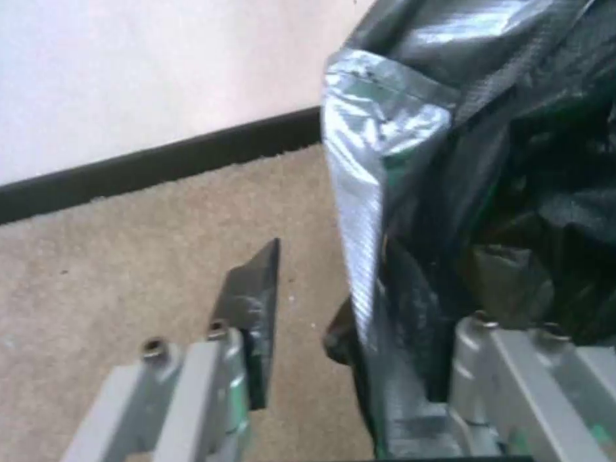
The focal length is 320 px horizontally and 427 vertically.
From the camera, how far is the surface at <292, 234>? Reply in plain English.
Answer:
About 454 millimetres from the camera.
The surface at <112, 239> is how far from the camera? Reply in plain English.
Answer:
Its depth is about 476 millimetres.
Any idea how far the surface at <292, 234> is from the surface at <112, 239>? Reply in plain English.
Answer:
271 millimetres
When you look at this photo, can you tell me which of the two, the surface at <332, 40> or the surface at <315, 363>, is positioned farther away from the camera that took it? Reply in plain English.
Answer:
The surface at <332, 40> is the farther one.
